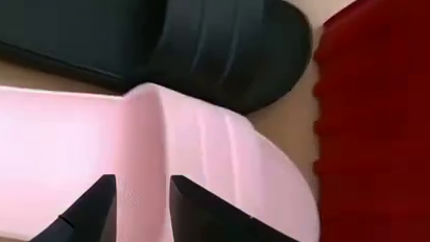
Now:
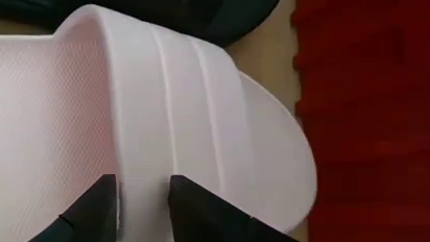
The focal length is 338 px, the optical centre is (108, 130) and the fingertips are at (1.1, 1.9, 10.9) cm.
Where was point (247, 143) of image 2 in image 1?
[264, 193]
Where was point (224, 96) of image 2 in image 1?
[245, 152]
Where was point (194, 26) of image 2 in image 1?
[227, 100]
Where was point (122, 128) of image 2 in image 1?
[170, 171]
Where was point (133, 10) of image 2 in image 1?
[183, 88]
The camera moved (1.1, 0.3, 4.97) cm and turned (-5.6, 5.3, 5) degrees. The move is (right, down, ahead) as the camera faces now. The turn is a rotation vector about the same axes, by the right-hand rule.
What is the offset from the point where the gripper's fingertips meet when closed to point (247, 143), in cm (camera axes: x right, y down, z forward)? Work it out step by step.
In image 1: (264, 193)
Lens distortion: small
Corrected for the turn = (264, 193) rotated by (5.6, -5.3, -5) degrees = (229, 146)
Shift in x = 229 - 247 = -18 px
Pixels from centre = 229 - 108 = 121 px
Depth = (focal length · move right - pixels from centre · move ahead) / shift = (338 · 1.1 - 121 · 4.97) / (-18) = (371.8 - 601.37) / (-18) = -229.57 / (-18) = 12.8 cm
Right of the camera = (x - centre x) · depth / focal length = (247 - 108) · 12.8 / 338 = 5.3 cm
Down from the camera = (y - centre y) · depth / focal length = (143 - 130) · 12.8 / 338 = 0.5 cm
Offset = (right, down, depth) - fingertips = (5.3, 0.5, 12.8) - (1.1, 1.9, 10.9) = (4.2, -1.4, 1.9) cm
Between the fingers? no
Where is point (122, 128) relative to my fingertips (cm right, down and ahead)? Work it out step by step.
In image 1: (170, 171)
Lens distortion: small
Corrected for the turn = (170, 171) rotated by (5.6, -5.3, -5) degrees = (140, 133)
Shift in x = 140 - 122 = 18 px
Pixels from centre = 140 - 108 = 32 px
Depth = (focal length · move right - pixels from centre · move ahead) / shift = (338 · 1.1 - 32 · 4.97) / 18 = (371.8 - 159.04) / 18 = 212.76 / 18 = 11.8 cm
Right of the camera = (x - centre x) · depth / focal length = (122 - 108) · 11.8 / 338 = 0.5 cm
Down from the camera = (y - centre y) · depth / focal length = (128 - 130) · 11.8 / 338 = -0.1 cm
Offset = (right, down, depth) - fingertips = (0.5, -0.1, 11.8) - (1.1, 1.9, 10.9) = (-0.6, -2.0, 0.9) cm
Between the fingers? maybe
